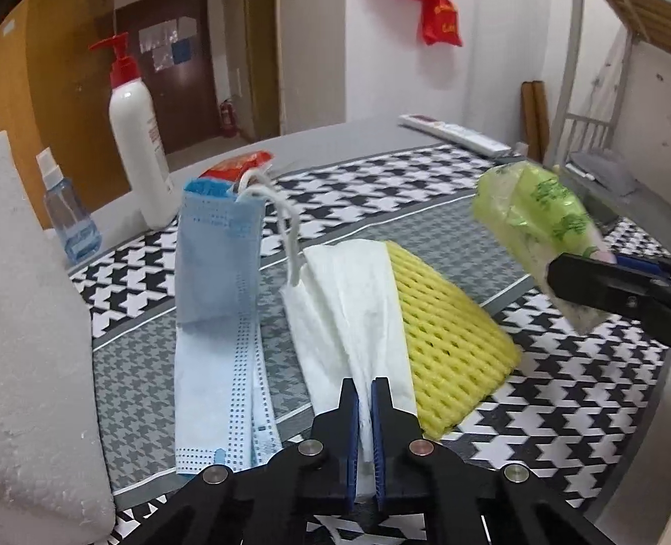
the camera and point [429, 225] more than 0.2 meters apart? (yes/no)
Yes.
